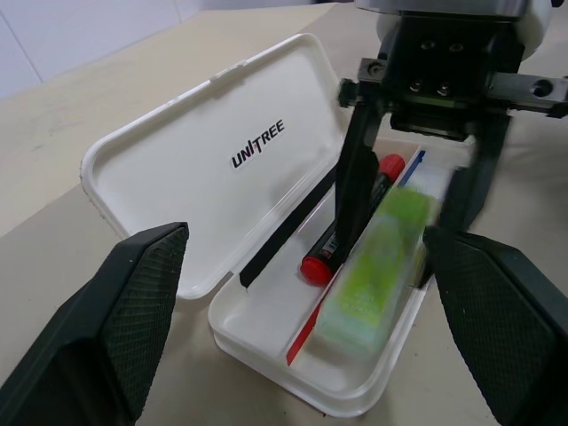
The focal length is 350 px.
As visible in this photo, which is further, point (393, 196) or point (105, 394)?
point (393, 196)

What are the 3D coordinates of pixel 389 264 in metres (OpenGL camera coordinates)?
(0.049, -0.024, -0.165)

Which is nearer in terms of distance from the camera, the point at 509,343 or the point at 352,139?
the point at 509,343

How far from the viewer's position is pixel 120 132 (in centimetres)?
15.5

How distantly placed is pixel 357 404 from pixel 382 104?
12.7cm

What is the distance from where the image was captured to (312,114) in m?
0.252

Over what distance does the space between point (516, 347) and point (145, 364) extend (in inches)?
2.82

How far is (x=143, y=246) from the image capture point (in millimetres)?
76

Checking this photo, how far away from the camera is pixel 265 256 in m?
0.205

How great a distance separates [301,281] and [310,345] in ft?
0.129

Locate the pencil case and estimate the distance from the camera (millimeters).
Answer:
(223, 169), 197 millimeters

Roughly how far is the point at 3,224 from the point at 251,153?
22.5 centimetres

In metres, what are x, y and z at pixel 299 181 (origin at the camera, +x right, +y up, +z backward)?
(0.011, 0.023, -0.244)

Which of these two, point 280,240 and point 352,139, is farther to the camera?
point 280,240

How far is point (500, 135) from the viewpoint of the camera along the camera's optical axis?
134 millimetres

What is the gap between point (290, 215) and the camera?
0.736 ft

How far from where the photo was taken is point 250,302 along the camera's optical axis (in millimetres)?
190

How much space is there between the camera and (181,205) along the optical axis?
0.181m
